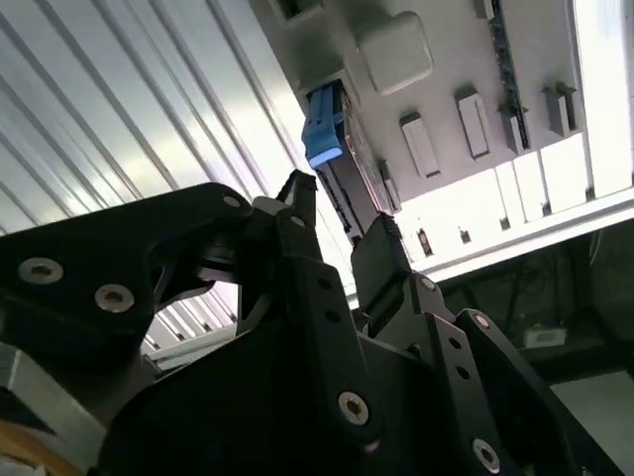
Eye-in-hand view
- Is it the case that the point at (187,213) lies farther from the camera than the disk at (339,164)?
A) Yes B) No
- B)
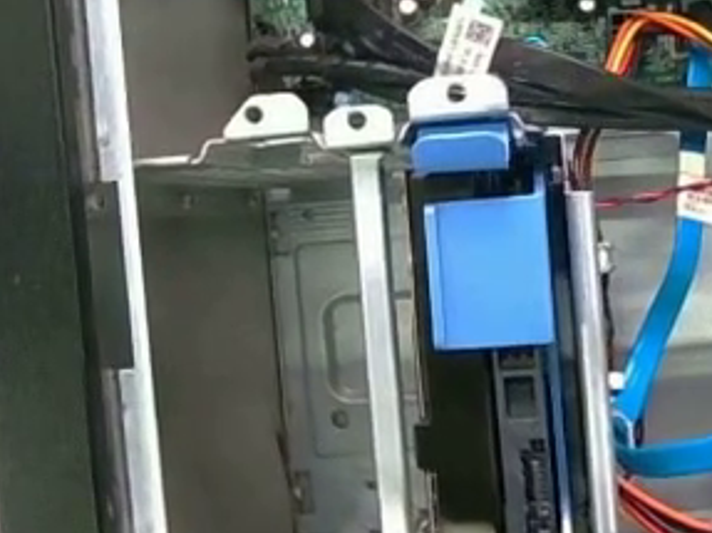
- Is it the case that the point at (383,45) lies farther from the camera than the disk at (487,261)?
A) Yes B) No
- A)
